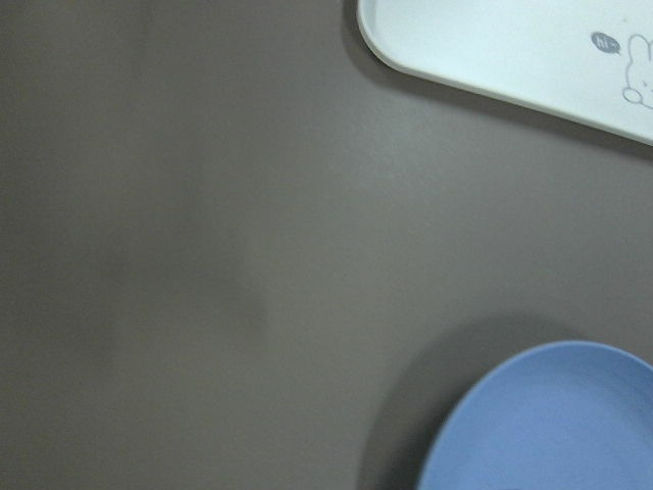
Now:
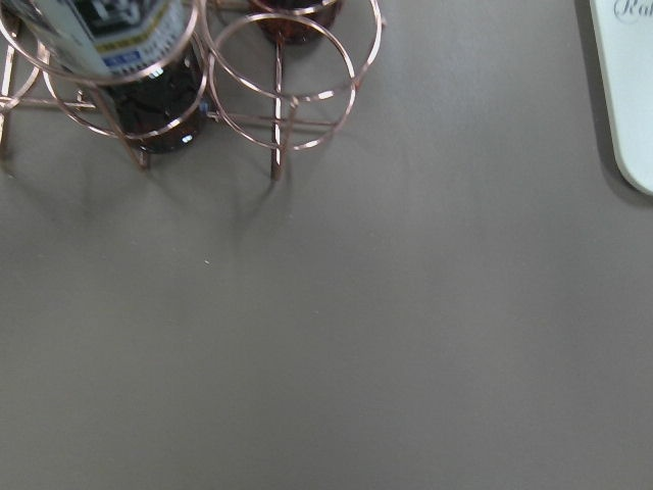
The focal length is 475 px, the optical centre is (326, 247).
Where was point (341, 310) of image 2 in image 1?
out of view
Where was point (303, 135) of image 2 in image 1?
out of view
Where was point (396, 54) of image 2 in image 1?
out of view
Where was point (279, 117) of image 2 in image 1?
out of view
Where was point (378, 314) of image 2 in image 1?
out of view
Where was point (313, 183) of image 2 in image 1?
out of view
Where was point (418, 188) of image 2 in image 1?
out of view
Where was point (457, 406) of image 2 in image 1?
[25, 268]
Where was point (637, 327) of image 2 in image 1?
[339, 225]
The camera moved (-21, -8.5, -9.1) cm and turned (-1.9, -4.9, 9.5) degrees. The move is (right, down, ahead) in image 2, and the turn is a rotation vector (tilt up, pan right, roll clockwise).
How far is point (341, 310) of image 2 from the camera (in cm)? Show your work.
Match in image 1: out of view, so can't triangulate
Depth ≈ 32.5 cm
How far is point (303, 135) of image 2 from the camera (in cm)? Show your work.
Match in image 1: out of view, so can't triangulate
Depth ≈ 34.4 cm
